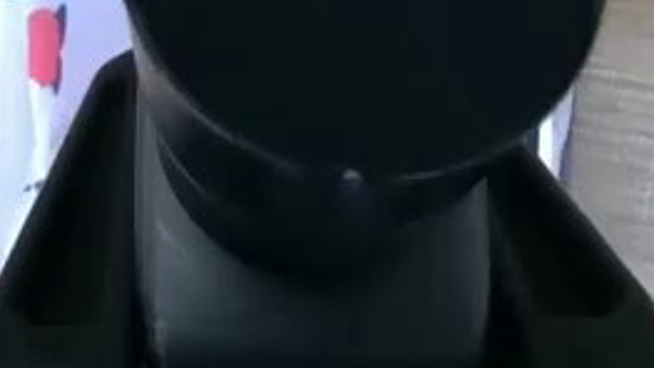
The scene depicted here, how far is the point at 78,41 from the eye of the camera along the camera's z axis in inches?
10.22

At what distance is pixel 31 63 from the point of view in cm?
25.9

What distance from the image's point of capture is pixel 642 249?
26.6 centimetres

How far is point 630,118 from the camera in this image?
10.83 inches

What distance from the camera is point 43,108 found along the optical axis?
0.255 meters

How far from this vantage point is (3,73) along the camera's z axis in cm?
26.8

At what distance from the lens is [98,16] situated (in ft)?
0.869

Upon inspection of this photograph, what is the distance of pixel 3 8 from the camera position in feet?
0.879
